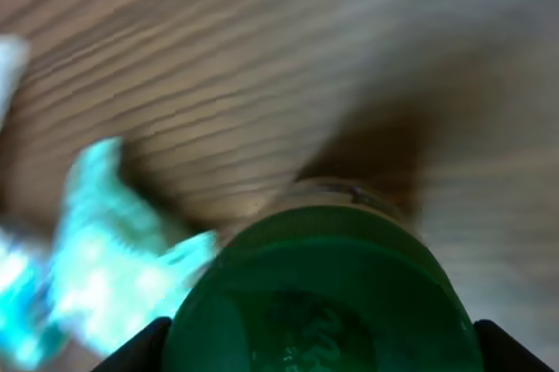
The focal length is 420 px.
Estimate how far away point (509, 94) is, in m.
0.152
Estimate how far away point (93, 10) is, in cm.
18.2
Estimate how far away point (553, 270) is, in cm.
17.0
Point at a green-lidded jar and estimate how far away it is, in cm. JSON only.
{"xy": [321, 334], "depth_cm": 6.9}
